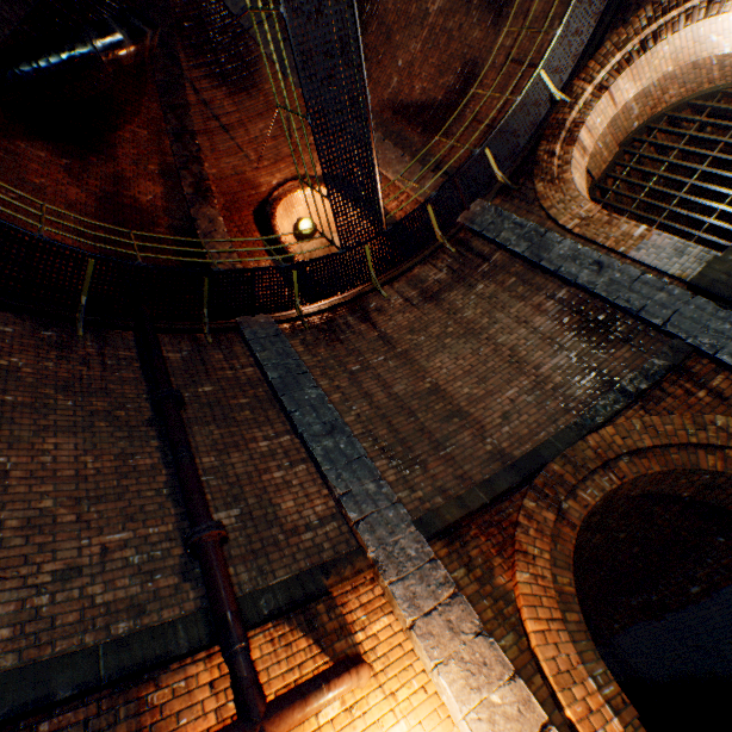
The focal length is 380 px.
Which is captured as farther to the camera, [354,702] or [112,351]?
[112,351]

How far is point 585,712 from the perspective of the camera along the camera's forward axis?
332cm

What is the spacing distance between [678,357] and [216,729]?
22.5ft

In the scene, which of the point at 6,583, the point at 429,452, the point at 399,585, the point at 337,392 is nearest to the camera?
the point at 6,583

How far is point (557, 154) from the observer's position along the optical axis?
802 centimetres

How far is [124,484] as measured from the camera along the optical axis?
3.99m

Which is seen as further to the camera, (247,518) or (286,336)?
(286,336)

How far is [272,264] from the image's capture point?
9114 millimetres

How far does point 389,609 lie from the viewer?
3855 millimetres

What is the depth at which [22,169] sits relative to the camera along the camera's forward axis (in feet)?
23.7

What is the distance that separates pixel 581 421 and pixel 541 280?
297 centimetres

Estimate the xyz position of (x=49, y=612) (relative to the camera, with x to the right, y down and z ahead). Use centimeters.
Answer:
(-240, 187, 284)

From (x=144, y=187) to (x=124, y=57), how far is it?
2.62 meters

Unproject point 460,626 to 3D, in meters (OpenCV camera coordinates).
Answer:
(0.92, 2.53, 3.67)

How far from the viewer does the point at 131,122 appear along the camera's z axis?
917 cm

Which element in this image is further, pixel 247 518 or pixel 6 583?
pixel 247 518

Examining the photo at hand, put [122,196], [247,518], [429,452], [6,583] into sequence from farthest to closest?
[122,196], [429,452], [247,518], [6,583]

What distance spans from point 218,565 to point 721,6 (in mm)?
10699

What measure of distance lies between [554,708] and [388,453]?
3.09 metres

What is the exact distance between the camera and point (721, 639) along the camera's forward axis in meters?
7.77

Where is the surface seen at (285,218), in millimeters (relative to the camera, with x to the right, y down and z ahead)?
(-2160, -3938, 10272)

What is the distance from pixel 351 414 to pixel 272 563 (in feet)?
8.35

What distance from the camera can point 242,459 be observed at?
489 centimetres
